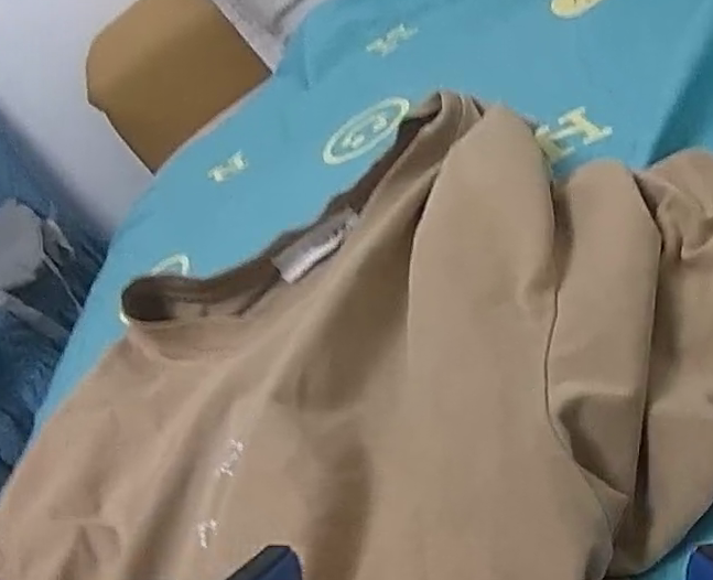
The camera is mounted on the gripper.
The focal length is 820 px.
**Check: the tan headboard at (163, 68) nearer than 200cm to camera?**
yes

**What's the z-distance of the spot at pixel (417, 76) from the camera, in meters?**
0.624m

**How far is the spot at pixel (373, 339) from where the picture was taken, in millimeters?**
306mm

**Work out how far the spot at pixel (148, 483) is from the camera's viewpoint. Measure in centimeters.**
36.2cm

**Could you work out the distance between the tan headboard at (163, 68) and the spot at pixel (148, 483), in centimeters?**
76.6cm

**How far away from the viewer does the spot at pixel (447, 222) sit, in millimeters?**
326mm

